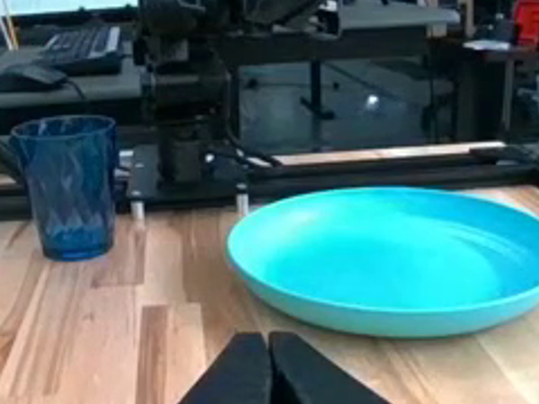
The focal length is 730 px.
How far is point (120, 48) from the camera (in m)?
1.29
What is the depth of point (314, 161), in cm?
88.2
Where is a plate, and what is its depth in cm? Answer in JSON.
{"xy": [382, 260], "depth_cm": 60.9}
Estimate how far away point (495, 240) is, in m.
0.61
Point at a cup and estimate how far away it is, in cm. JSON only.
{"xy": [66, 147], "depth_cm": 61.3}
